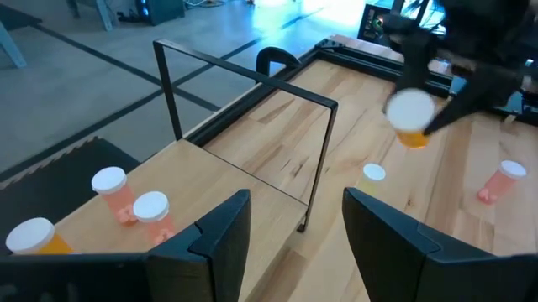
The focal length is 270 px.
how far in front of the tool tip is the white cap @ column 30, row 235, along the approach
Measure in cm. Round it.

7

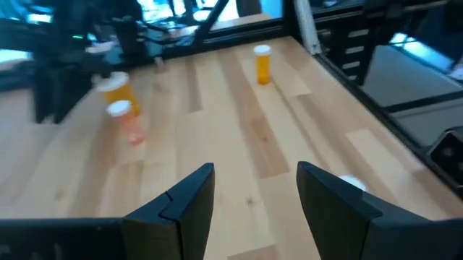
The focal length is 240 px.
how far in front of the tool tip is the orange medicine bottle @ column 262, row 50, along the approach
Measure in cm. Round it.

30

